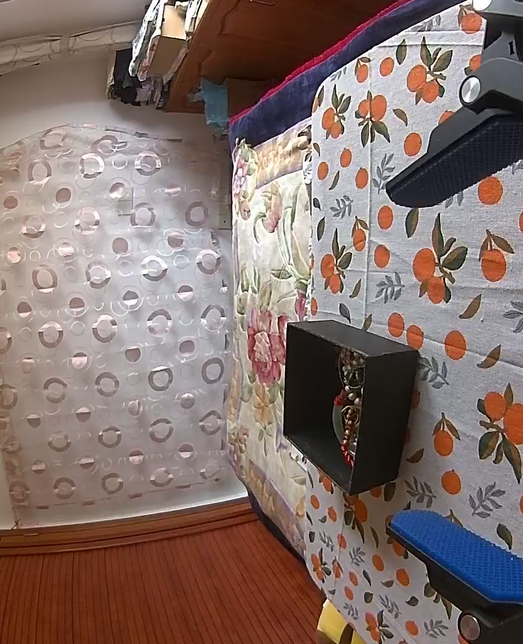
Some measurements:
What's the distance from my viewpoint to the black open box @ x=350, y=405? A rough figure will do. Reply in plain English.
From the lens, the black open box @ x=350, y=405 is about 0.3 m away.
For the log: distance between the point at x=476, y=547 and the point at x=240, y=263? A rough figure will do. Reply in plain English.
The point at x=476, y=547 and the point at x=240, y=263 are 1.4 m apart.
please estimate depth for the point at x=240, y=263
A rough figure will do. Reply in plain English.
By my estimate, the point at x=240, y=263 is 1.4 m from the camera.
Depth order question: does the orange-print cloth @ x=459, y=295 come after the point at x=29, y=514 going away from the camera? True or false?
false
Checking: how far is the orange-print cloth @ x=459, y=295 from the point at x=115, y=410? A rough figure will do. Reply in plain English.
distance from the orange-print cloth @ x=459, y=295 to the point at x=115, y=410 is roughly 2.1 m
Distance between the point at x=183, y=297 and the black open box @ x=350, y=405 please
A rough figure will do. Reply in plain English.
The direct distance between the point at x=183, y=297 and the black open box @ x=350, y=405 works out to 1.9 m.
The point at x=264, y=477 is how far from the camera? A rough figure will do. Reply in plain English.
From the viewpoint of this photo, the point at x=264, y=477 is 1.2 m away.
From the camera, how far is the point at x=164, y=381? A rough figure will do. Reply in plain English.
The distance from the camera to the point at x=164, y=381 is 2.2 m.
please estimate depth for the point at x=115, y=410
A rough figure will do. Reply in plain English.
The depth at the point at x=115, y=410 is 2.1 m.
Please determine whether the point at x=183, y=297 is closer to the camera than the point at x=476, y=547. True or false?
false
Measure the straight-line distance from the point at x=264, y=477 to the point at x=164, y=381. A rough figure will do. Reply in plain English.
The segment joining the point at x=264, y=477 and the point at x=164, y=381 has a length of 1.1 m.
